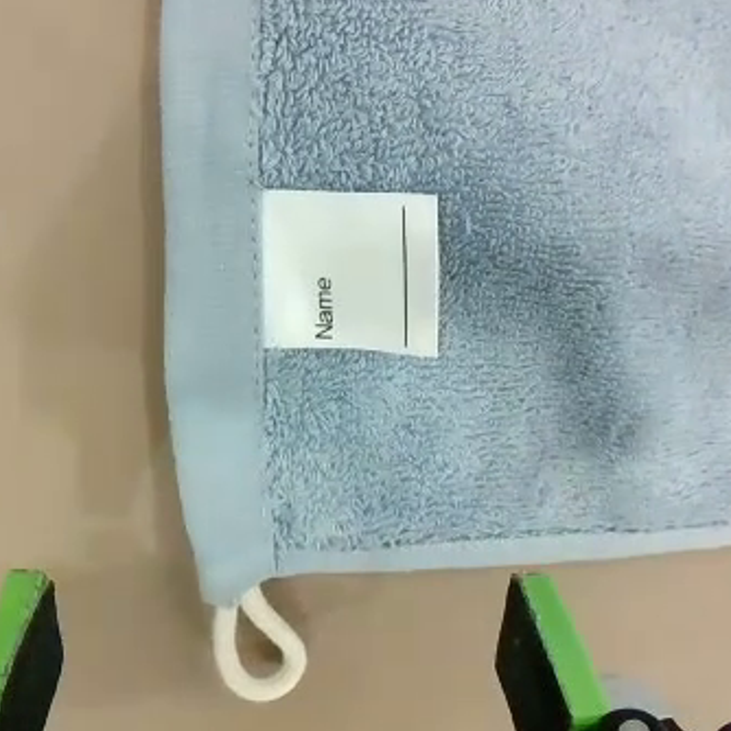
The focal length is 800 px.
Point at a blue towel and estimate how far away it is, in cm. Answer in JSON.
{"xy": [668, 60], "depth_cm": 14.4}
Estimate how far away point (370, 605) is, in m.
0.175
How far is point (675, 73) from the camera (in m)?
0.145
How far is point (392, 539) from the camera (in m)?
0.170
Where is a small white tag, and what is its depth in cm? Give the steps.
Position in the image: (349, 257)
Edges: (263, 270), (438, 275)
Apparent size = √((438 − 263)² + (275 − 270)²) = 175 px
Real size ≈ 3.4 cm
Distance = focal length × real size ÷ apparent size = 800 × 3.4 ÷ 175 = 15.5 cm
